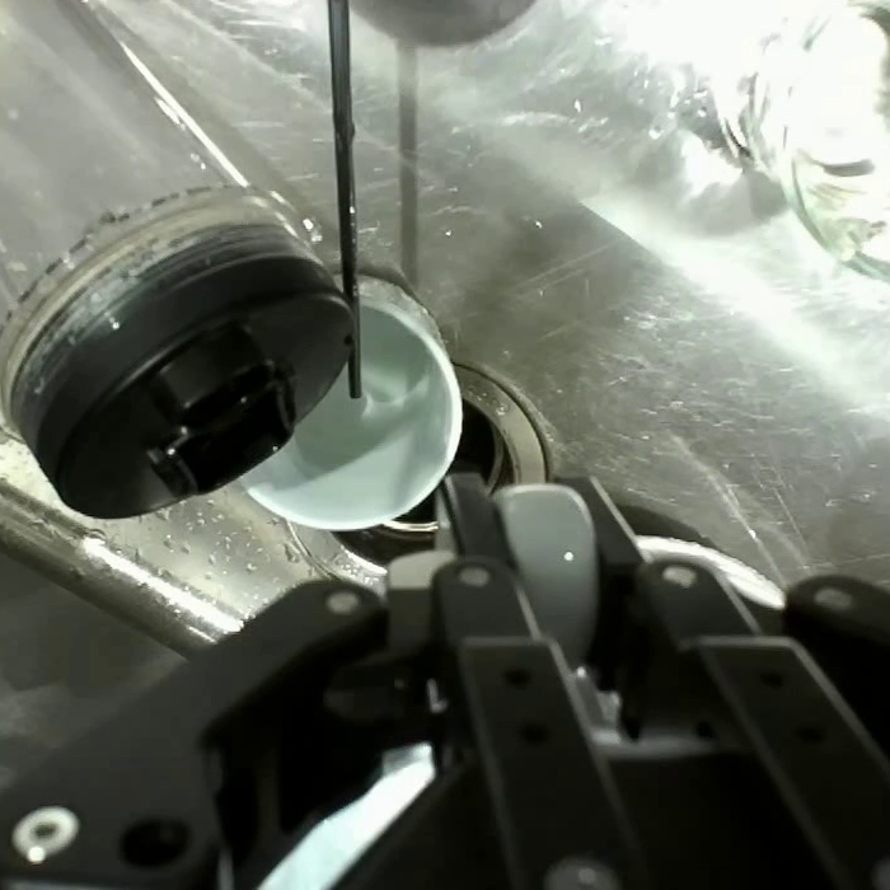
Prompt: Suppose the image is cut down the middle and the two halves trade places. Would the black lid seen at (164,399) then sit in the left-hand half? Format: JSON
Response: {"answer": "no"}

Prompt: To shrink the gap between the cup and the black lid, which way in the picture should the cup be slid, right or left? Format: JSON
Response: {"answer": "left"}

